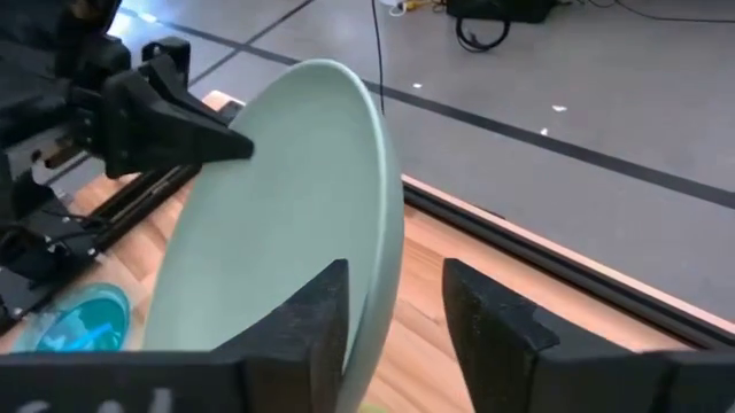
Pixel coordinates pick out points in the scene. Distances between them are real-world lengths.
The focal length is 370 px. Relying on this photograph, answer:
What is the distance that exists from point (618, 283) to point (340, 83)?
0.343m

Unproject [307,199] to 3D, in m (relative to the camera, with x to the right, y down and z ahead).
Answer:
(-0.029, -0.005, 0.187)

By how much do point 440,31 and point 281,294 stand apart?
8.341 ft

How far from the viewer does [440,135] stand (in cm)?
177.4

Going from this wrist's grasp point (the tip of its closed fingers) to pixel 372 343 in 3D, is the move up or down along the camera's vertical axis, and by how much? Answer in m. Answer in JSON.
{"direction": "down", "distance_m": 0.019}

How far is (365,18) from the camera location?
2.651m

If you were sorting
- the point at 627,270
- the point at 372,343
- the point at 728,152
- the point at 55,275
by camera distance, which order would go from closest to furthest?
the point at 372,343, the point at 55,275, the point at 627,270, the point at 728,152

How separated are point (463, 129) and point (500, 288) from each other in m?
1.788

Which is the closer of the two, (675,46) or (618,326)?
(618,326)

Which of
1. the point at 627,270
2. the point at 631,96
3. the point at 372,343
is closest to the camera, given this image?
the point at 372,343

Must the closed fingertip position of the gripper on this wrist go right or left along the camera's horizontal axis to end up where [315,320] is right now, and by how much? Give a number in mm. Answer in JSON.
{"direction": "left", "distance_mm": 20}

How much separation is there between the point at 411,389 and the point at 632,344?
205mm

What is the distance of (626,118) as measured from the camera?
1.614m

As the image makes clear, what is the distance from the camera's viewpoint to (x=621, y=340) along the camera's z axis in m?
0.339

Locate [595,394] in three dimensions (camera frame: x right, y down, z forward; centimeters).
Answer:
(2.9, 2.4, 4.7)

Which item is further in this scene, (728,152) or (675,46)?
(675,46)

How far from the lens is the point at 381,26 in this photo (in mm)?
2568

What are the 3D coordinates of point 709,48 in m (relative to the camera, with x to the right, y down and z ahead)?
(1.649, -0.771, 1.777)

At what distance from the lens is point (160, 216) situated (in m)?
0.571

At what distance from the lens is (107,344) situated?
0.445 meters

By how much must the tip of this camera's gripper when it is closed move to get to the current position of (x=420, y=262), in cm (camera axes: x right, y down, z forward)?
(5.4, 4.2, 32.3)

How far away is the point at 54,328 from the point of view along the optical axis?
0.473m

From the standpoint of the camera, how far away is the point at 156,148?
21.5cm

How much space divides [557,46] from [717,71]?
0.696 metres

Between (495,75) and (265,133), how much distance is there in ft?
6.648

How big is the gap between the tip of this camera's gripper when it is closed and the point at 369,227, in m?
0.036

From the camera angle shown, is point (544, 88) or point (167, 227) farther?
point (544, 88)
